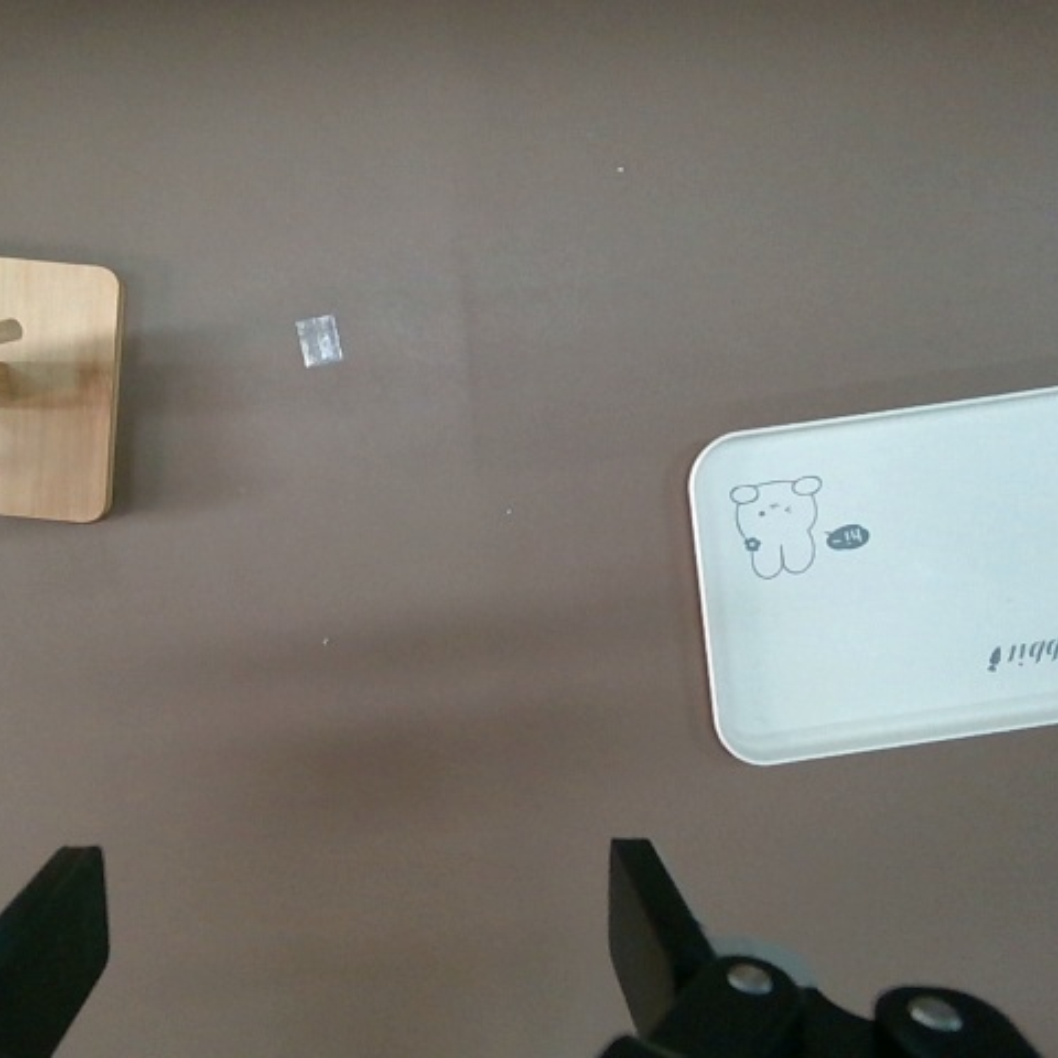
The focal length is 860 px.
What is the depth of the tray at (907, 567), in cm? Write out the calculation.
True size ≈ 21.9 cm
Edges: (894, 410), (940, 740)
Size in pixels = √((940 - 894)² + (740 - 410)²) = 333 px
Depth = focal length × true size / size in pixels = 860 × 21.9 / 333 = 56.6 cm
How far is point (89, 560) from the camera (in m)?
0.552
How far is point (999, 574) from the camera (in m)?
0.551
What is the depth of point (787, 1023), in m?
0.097
